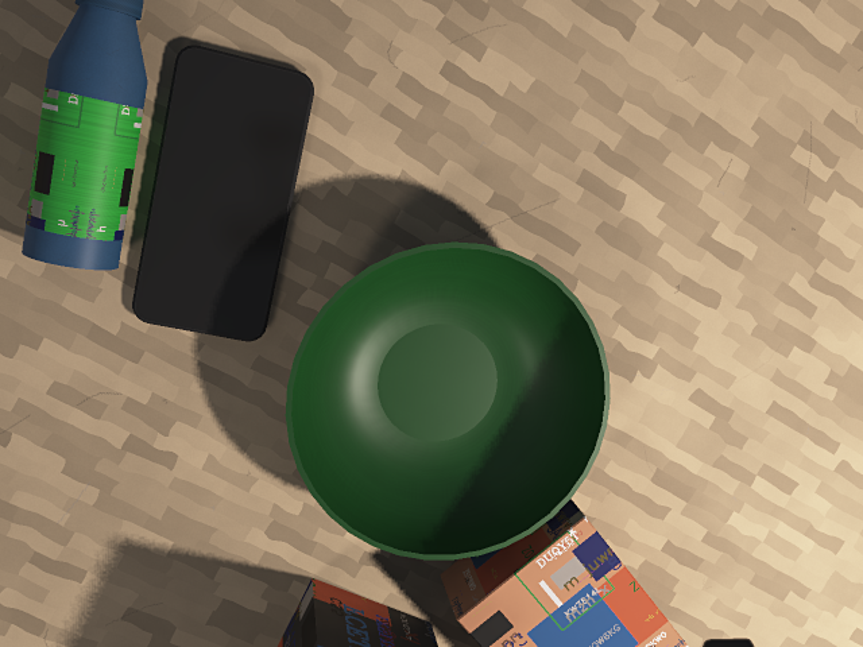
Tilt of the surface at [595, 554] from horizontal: 0 deg
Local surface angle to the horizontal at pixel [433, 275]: 43 deg
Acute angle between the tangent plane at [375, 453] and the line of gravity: 58 deg
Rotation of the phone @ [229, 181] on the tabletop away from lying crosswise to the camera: 77 deg
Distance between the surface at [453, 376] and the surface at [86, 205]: 22 centimetres
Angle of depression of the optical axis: 75 deg
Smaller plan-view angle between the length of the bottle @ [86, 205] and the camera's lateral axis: 78 deg
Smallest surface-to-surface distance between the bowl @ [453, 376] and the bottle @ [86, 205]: 10 centimetres
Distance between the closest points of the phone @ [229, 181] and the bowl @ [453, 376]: 3 centimetres
